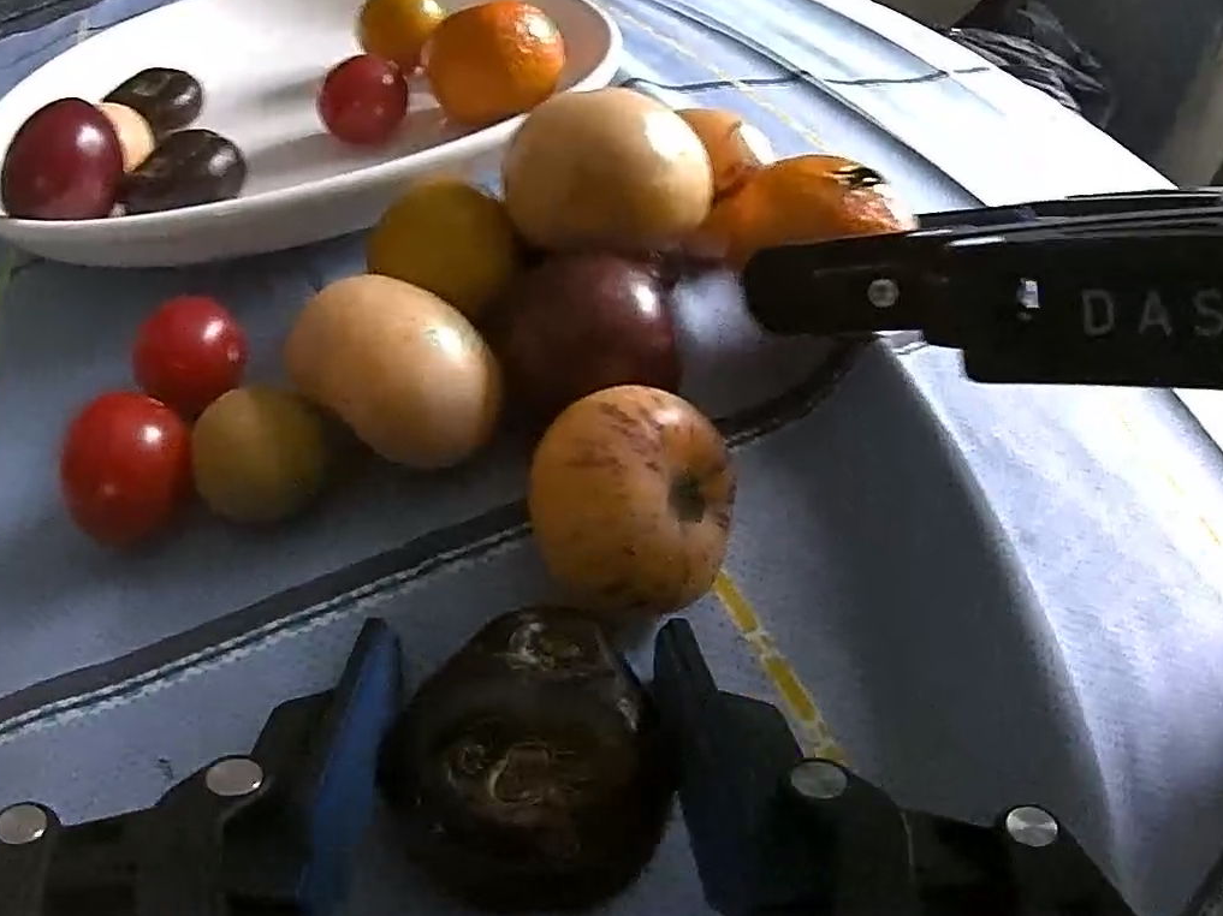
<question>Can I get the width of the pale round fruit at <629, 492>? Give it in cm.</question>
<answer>Something like 3.5 centimeters.</answer>
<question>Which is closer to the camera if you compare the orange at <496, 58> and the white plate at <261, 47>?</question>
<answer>The orange is in front.</answer>
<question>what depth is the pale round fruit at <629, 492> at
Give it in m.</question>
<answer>The depth is 0.116 meters.</answer>
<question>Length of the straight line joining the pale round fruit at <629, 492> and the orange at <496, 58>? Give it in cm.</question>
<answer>approx 16.3 centimeters</answer>
